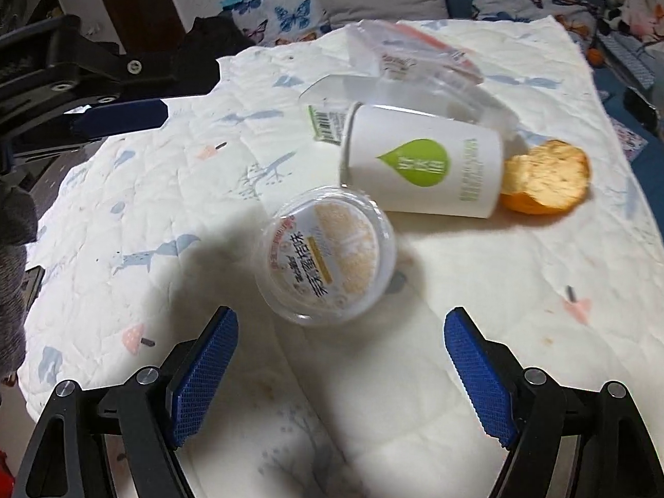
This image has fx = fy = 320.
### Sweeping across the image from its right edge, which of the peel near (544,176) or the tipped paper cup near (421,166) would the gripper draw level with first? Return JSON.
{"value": "the peel"}

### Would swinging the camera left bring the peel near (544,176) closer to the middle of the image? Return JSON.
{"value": "no"}

